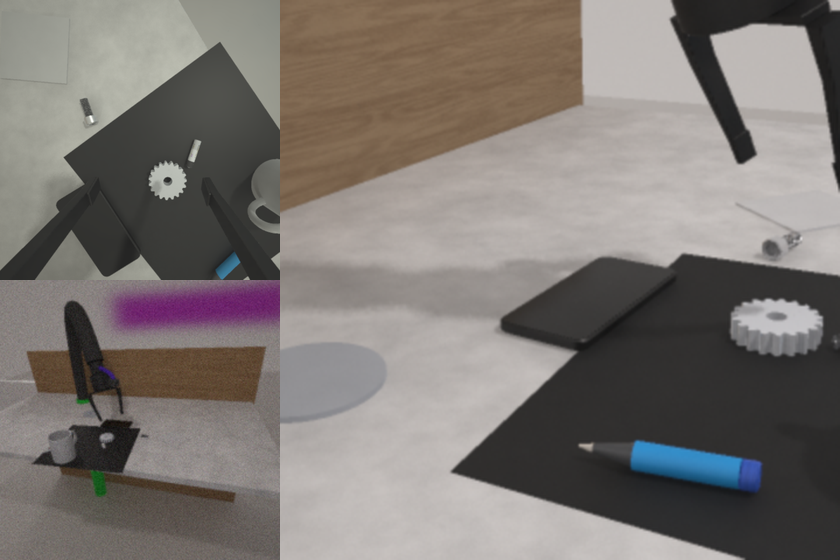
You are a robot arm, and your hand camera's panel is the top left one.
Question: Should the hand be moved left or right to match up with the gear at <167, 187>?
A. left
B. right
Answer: B. right

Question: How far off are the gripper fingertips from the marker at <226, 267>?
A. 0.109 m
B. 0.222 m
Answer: B. 0.222 m

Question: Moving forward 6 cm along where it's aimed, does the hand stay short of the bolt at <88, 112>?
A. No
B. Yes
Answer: B. Yes

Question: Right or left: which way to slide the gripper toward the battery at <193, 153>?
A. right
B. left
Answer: A. right

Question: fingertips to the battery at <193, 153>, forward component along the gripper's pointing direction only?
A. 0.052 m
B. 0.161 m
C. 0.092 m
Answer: C. 0.092 m

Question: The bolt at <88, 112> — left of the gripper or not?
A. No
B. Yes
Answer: B. Yes

